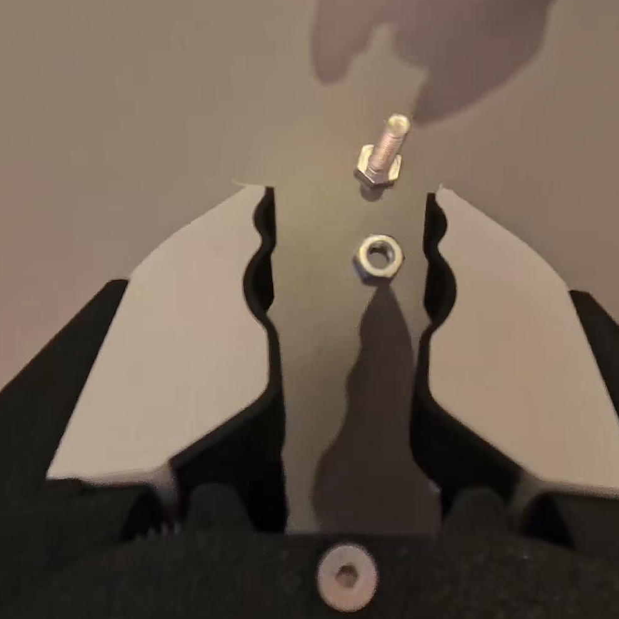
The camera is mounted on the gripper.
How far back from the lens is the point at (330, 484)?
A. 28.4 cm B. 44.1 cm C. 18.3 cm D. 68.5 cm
C
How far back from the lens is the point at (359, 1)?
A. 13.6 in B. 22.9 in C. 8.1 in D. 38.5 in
C
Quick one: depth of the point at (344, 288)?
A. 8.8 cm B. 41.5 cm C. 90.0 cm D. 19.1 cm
D
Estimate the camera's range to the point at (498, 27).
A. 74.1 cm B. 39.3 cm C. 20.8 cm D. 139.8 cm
C
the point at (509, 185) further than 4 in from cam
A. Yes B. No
A
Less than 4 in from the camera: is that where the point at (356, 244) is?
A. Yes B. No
B
